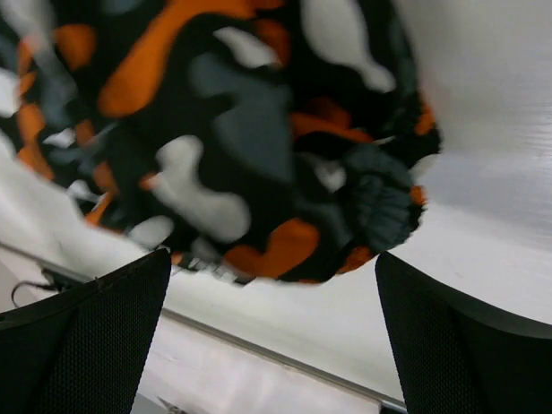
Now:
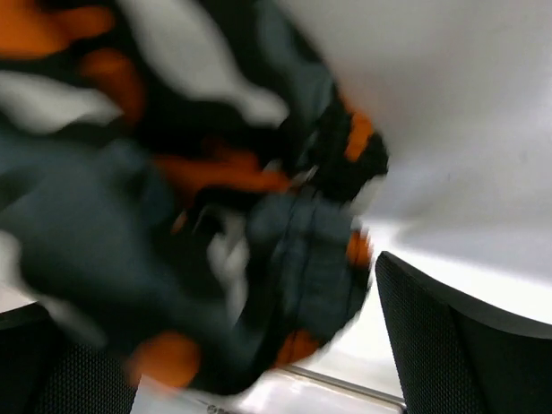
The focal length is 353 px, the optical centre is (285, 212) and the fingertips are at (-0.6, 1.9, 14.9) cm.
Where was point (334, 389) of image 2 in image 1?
[320, 381]
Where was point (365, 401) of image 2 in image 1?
[349, 396]
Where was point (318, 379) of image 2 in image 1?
[301, 369]
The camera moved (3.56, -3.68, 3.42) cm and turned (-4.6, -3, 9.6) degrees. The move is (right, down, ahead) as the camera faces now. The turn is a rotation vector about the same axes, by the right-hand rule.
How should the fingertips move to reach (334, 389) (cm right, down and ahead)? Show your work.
In image 1: (320, 381)
Lens distortion: small
With the camera's turn undone = (320, 381) rotated by (4.6, 3, -9.6) degrees = (362, 339)
Disparity in y = 339 − 389 = -50 px
Pixels from centre = 339 − 212 = 127 px
Depth = (focal length × move down − pixels from centre × move ahead) ÷ disparity = (353 × (-3.68) − 127 × 3.42) ÷ (-50) = (-1299.04 − 434.34) ÷ (-50) = -1733.38 ÷ (-50) = 34.7 cm
Right of the camera ≈ 4.8 cm
Down from the camera ≈ 17.6 cm
From the fingertips = (right, down, depth) − fingertips = (4.8, 17.6, 34.7) − (-0.6, 1.9, 14.9) = (5.4, 15.7, 19.8) cm
Between the fingers? no
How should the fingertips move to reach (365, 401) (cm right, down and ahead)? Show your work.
In image 1: (349, 396)
Lens distortion: small
With the camera's turn undone = (349, 396) rotated by (4.6, 3, -9.6) degrees = (392, 349)
Disparity in y = 349 − 401 = -52 px
Pixels from centre = 349 − 212 = 137 px
Depth = (focal length × move down − pixels from centre × move ahead) ÷ disparity = (353 × (-3.68) − 137 × 3.42) ÷ (-52) = (-1299.04 − 468.54) ÷ (-52) = -1767.58 ÷ (-52) = 34.0 cm
Right of the camera ≈ 7.7 cm
Down from the camera ≈ 18.5 cm
From the fingertips = (right, down, depth) − fingertips = (7.7, 18.5, 34.0) − (-0.6, 1.9, 14.9) = (8.3, 16.6, 19.1) cm
Between the fingers? no
